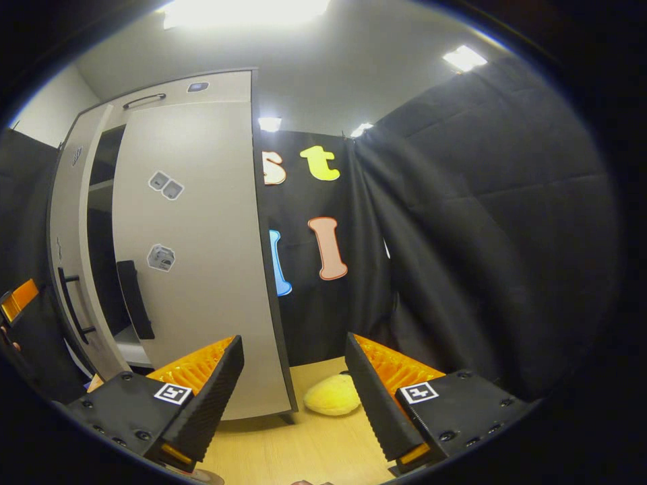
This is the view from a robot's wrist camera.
Out of the yellow plush toy at (334, 395) and the spot at pixel (280, 229), the one further from the camera is the spot at pixel (280, 229).
The vector from the yellow plush toy at (334, 395) to the spot at pixel (239, 131) has a length of 77.1 centimeters.
The distance from the camera to the spot at pixel (437, 332) exceeds that to the spot at pixel (185, 304) by 43.0 centimeters.
Compared with the spot at pixel (239, 131), the spot at pixel (459, 224) is farther from the lens by 35.4 centimeters.
In camera coordinates, the spot at pixel (265, 407) has a depth of 33.6 centimeters.
The camera sees the spot at pixel (141, 188) at a depth of 25.3 centimeters.
The estimated distance from the spot at pixel (185, 304) to the spot at pixel (141, 188) is 24.3 centimeters.
